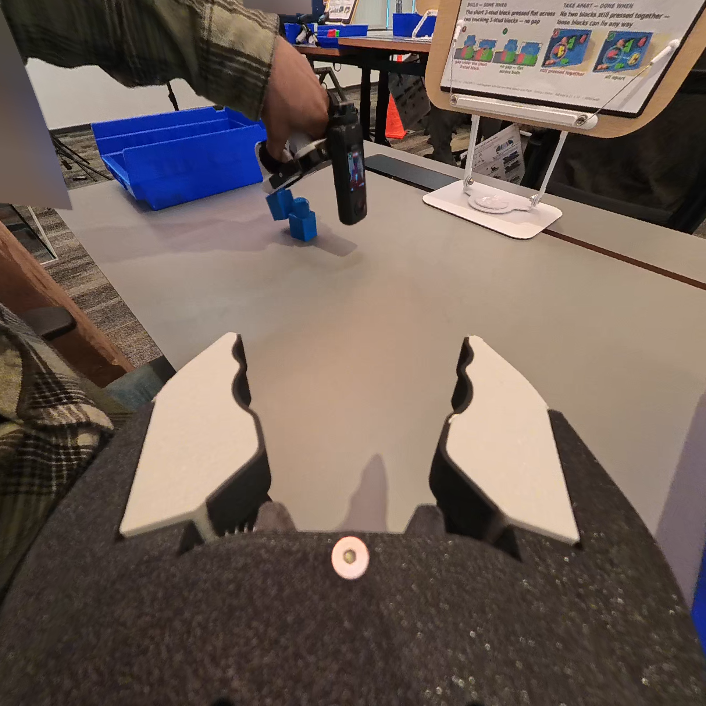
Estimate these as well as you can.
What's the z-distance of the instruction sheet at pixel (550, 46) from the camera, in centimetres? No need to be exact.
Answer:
39
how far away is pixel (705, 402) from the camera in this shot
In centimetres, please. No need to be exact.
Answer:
29
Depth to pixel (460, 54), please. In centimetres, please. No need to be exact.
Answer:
46
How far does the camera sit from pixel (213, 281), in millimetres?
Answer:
416
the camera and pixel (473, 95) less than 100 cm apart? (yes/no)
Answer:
yes
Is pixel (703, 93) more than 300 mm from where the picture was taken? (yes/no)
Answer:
yes
